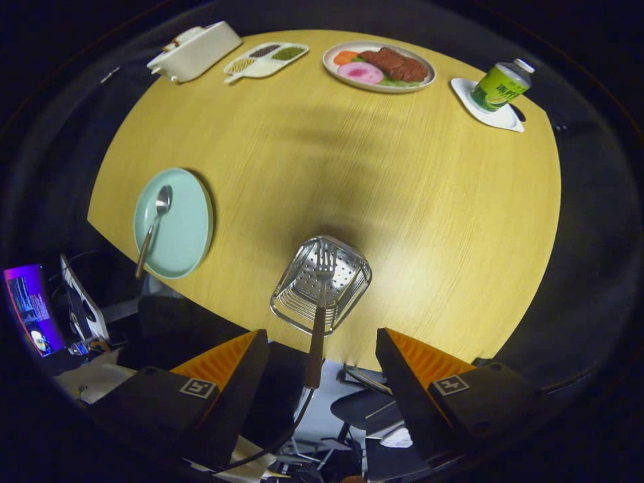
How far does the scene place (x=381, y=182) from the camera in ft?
0.952

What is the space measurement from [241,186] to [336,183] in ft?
0.479

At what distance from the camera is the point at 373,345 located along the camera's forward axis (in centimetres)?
30.3

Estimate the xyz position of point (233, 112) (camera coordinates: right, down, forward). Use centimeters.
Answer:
(-16.1, -27.4, 31.3)

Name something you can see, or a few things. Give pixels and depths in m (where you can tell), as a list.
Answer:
- chair (358,410): 0.433 m
- wire cutlery holder (352,276)
- white box (194,49)
- lit screen (27,305)
- green bottle (499,86)
- pale green plate (184,228): 0.330 m

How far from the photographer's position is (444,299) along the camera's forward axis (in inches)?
11.16

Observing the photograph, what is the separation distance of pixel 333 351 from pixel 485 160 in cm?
43.7

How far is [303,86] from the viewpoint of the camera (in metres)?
0.295

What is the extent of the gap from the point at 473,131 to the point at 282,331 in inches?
19.82

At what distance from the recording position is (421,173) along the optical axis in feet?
0.920

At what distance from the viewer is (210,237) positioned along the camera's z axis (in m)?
0.315

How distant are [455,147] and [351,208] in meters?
0.208

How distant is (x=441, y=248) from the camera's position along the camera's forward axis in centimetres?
28.2

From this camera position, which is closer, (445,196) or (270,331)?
(445,196)

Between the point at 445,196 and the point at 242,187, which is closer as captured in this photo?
the point at 445,196

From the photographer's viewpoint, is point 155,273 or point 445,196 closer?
point 445,196

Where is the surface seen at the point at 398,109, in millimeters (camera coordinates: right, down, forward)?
(120, -245, 276)

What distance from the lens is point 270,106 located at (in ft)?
0.997
